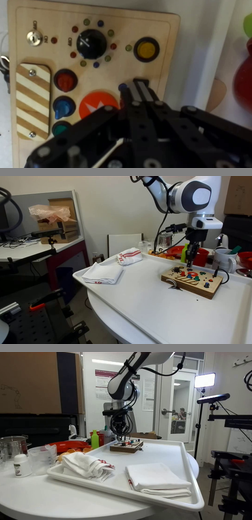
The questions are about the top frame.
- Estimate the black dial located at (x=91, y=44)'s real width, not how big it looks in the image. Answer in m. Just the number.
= 0.027
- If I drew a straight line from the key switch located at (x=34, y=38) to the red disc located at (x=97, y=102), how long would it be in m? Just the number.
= 0.083
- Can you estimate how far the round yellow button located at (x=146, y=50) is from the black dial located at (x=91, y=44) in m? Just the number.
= 0.050
